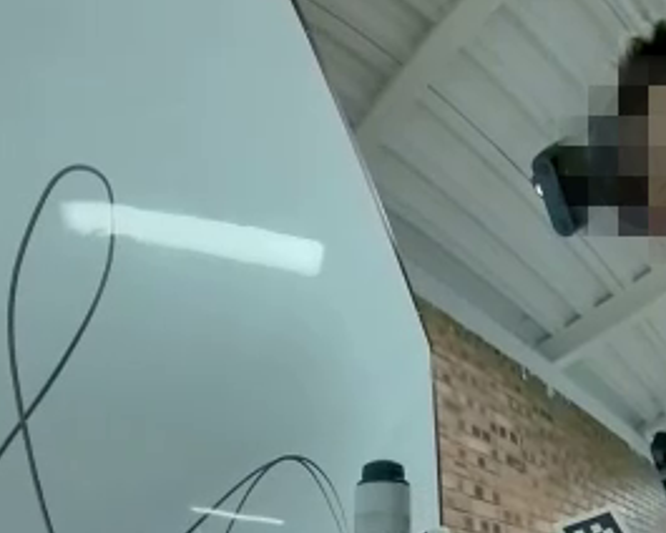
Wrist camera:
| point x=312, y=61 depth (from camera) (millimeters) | 433 |
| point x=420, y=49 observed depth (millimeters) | 1399 |
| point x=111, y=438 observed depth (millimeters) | 95 |
